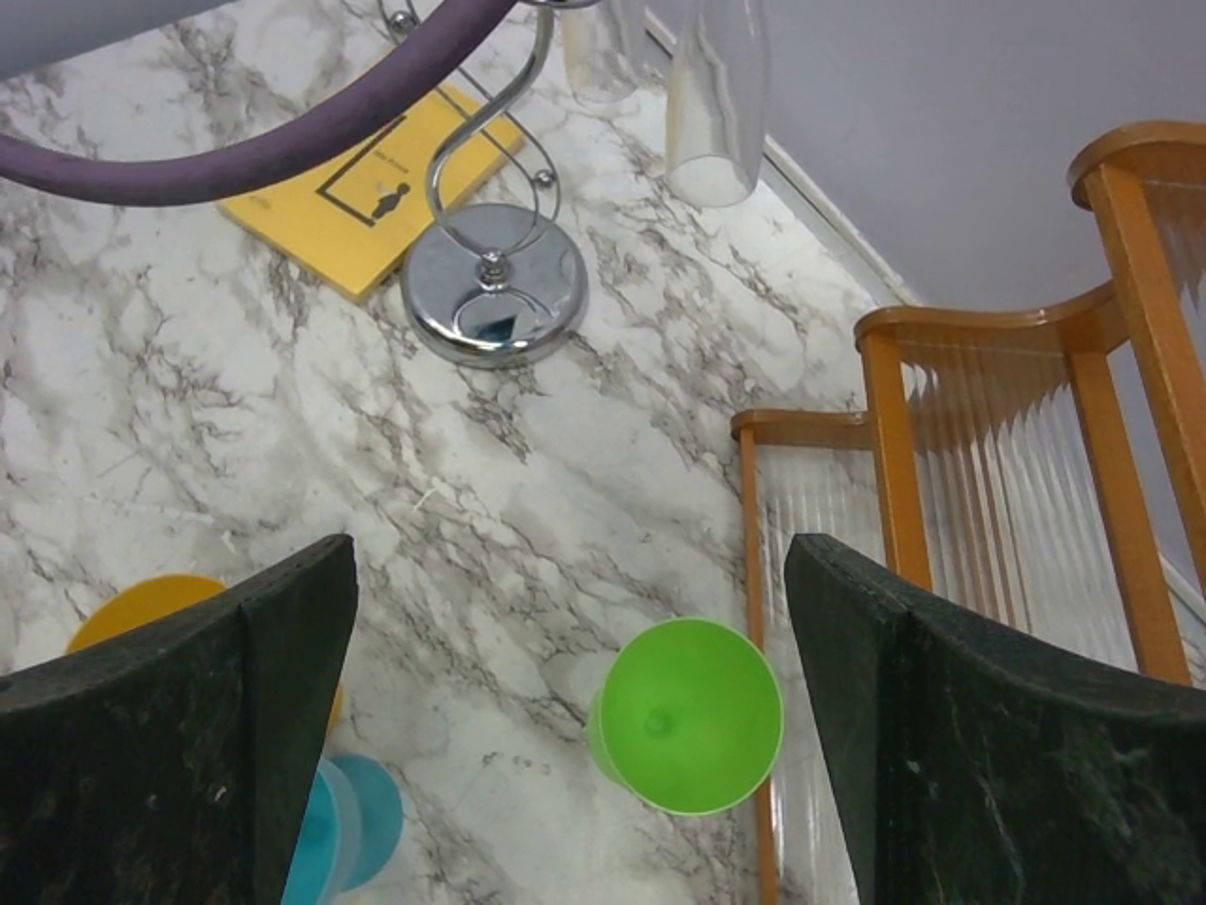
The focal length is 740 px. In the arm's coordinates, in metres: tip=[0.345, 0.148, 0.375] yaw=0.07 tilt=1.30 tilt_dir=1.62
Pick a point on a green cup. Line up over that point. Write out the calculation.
Green cup: pixel (684, 726)
Going straight down, the gripper lands at: (539, 713)
Error right in the picture: about 0.078 m
Error up in the picture: about -0.014 m
Picture right, in the arm's axes = (cos(yaw), sin(yaw)) = (cos(0.07), sin(0.07)) = (0.998, 0.070)
Picture up, in the arm's axes = (-sin(yaw), cos(yaw)) = (-0.070, 0.998)
Move = error right * picture right + error up * picture up = 0.078 * (0.998, 0.070) + (-0.014) * (-0.070, 0.998) = (0.079, -0.009) m
Target = tip + move = (0.345, 0.148) + (0.079, -0.009) = (0.424, 0.139) m
Length of the move = sqrt(0.079^2 + (-0.009)^2) = 0.080 m
Already lined up (within 0.02 m)? 0.080 >= 0.02, so no
